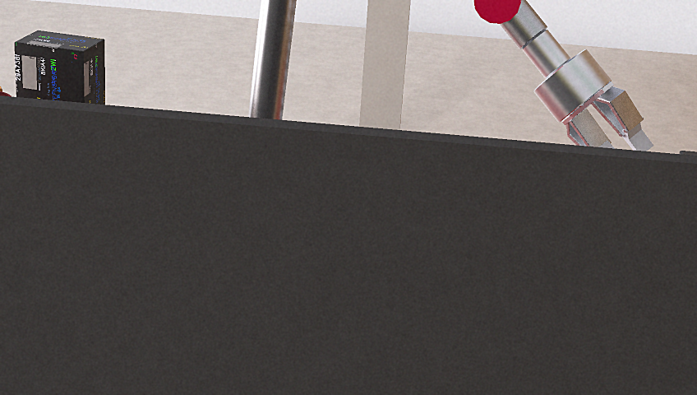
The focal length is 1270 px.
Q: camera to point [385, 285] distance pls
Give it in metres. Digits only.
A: 1.08
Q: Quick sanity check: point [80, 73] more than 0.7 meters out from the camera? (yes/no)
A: Yes
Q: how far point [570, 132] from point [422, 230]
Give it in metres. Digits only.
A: 0.63
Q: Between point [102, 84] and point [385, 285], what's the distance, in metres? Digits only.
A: 0.77
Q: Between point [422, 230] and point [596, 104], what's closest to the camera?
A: point [422, 230]
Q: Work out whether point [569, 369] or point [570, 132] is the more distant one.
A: point [570, 132]
